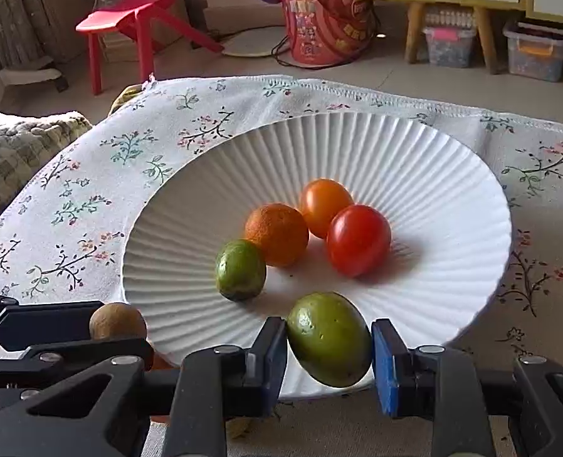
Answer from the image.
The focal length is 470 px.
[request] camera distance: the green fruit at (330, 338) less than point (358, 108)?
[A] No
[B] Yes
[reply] B
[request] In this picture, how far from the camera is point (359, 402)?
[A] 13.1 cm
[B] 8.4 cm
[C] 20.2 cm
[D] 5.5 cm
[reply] C
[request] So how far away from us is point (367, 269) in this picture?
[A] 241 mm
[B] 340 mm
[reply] A
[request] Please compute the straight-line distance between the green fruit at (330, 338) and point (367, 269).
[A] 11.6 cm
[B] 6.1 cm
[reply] A
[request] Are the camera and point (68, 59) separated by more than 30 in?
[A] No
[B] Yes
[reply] B
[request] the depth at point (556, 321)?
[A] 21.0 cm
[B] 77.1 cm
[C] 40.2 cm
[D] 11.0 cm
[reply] A
